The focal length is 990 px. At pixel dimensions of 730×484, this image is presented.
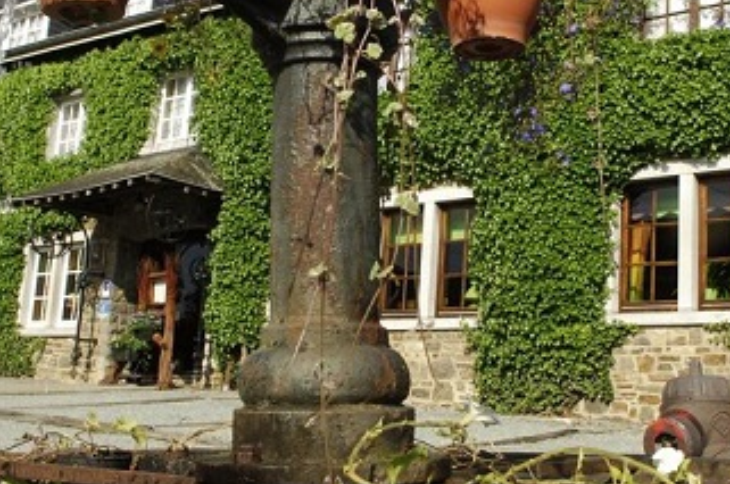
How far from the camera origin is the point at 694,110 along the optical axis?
34.7ft

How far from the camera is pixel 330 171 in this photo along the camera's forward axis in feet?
6.79

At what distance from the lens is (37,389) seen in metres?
14.2

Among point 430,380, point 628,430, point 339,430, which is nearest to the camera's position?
point 339,430

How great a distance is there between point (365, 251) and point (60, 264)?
16.0 meters

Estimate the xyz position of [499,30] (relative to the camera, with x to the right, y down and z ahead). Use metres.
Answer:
(0.33, -0.52, 2.40)

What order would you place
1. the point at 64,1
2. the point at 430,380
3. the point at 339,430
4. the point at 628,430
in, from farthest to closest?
the point at 430,380
the point at 628,430
the point at 64,1
the point at 339,430

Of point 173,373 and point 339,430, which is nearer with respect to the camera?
point 339,430

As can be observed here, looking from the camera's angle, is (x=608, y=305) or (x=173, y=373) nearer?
(x=608, y=305)

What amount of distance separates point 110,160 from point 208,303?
3.64 m

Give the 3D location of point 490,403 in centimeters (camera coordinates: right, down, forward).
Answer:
(147, 188, 1153)

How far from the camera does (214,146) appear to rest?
15145mm

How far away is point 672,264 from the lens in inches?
427

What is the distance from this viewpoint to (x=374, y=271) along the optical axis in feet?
6.82

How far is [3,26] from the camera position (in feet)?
10.5

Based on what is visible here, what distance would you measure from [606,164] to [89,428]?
887cm

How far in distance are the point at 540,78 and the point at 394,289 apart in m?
10.3

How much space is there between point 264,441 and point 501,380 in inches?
384

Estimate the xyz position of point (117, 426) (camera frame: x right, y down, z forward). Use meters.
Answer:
(-0.71, 0.53, 2.90)

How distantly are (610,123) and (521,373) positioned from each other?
305cm

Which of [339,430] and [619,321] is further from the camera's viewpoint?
[619,321]

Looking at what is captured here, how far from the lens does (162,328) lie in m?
15.8

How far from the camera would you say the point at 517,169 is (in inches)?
462
